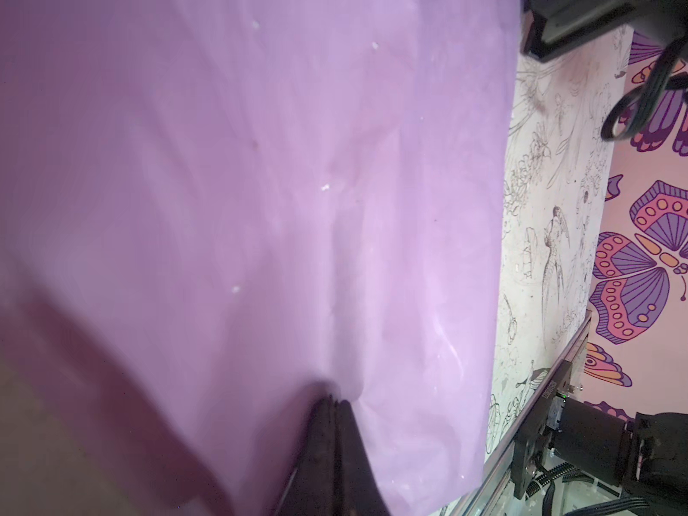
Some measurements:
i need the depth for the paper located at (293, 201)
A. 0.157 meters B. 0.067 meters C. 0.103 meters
B
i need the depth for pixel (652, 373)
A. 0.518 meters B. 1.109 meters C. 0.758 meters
A
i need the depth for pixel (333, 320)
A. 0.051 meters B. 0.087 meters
B
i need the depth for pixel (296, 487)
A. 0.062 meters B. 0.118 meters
A
